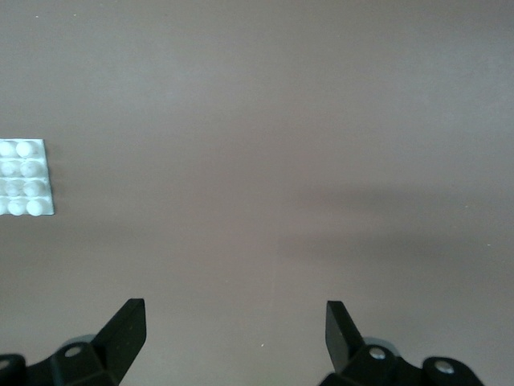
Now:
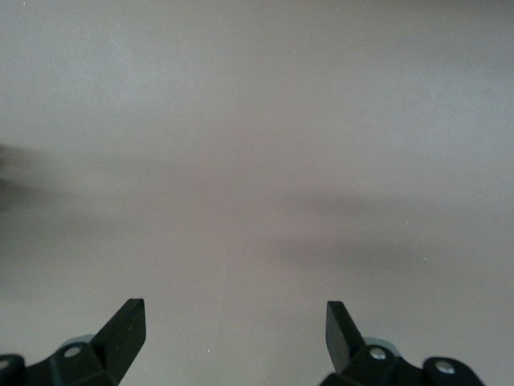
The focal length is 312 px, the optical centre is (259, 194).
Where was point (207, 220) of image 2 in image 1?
[256, 214]
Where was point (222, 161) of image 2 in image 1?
[268, 153]
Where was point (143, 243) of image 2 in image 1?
[194, 240]
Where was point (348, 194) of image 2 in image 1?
[401, 180]
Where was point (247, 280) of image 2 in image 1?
[299, 273]
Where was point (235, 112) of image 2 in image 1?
[280, 103]
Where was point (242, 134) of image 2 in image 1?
[288, 125]
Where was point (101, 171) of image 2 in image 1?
[151, 171]
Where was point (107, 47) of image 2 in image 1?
[151, 49]
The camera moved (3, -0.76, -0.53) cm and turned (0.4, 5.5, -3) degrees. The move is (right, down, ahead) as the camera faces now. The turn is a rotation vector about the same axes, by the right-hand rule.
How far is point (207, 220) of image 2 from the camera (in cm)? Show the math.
In image 1: (256, 214)
Lens distortion: small
Corrected for the turn = (256, 214) rotated by (-0.4, -5.5, 3) degrees = (225, 215)
Parallax in x = 225 - 207 = 18 px
Pixels from centre = 225 - 259 = -34 px
Depth = (focal length × move right - pixels from centre × move ahead) / parallax = (312 × 3 - (-34) × (-0.53)) / 18 = (936 - 18.02) / 18 = 917.98 / 18 = 51.0 cm
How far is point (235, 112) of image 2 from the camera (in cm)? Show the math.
In image 1: (280, 103)
Lens distortion: small
Corrected for the turn = (280, 103) rotated by (-0.4, -5.5, 3) degrees = (255, 106)
Parallax in x = 255 - 235 = 20 px
Pixels from centre = 255 - 259 = -4 px
Depth = (focal length × move right - pixels from centre × move ahead) / parallax = (312 × 3 - (-4) × (-0.53)) / 20 = (936 - 2.12) / 20 = 933.88 / 20 = 46.7 cm
